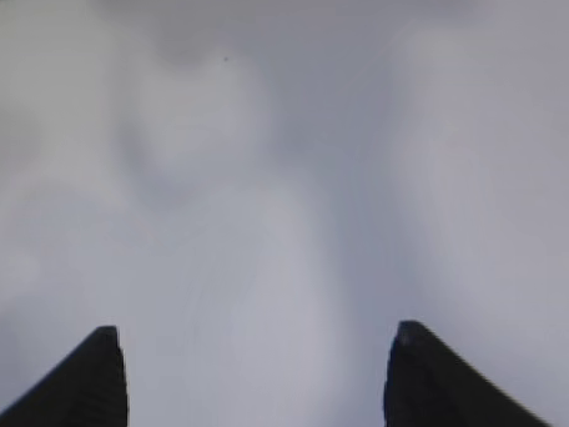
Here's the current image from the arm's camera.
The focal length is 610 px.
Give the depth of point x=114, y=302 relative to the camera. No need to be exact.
13 inches.
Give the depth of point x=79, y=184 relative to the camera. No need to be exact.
12 inches.
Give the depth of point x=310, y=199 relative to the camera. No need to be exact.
12 inches.
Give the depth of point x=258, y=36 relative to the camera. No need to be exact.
12 inches.
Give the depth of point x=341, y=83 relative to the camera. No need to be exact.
12 inches.
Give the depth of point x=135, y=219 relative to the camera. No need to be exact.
12 inches.
